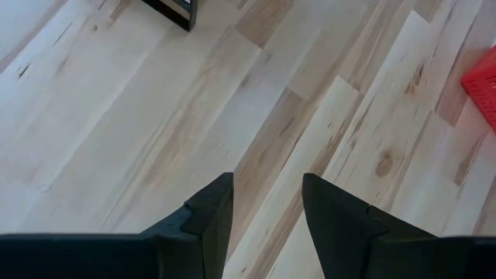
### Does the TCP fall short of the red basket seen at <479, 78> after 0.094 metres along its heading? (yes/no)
yes

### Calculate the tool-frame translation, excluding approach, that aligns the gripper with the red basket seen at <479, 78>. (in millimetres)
right: 280 millimetres and up: 23 millimetres

